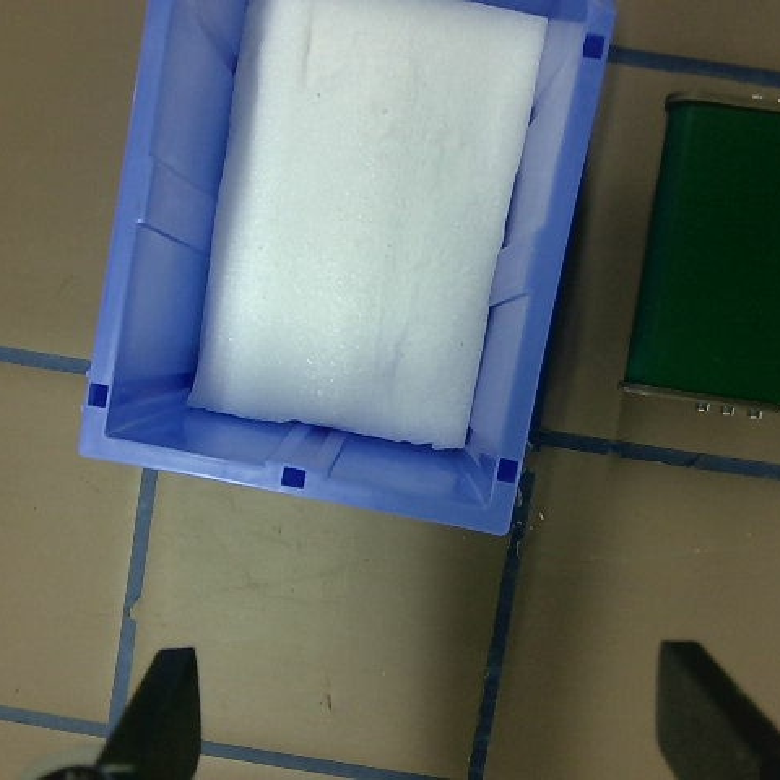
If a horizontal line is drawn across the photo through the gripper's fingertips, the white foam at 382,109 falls above it.
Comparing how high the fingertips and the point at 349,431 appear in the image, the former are lower.
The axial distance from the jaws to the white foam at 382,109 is 29.9 centimeters.
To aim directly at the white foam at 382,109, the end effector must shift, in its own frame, up.
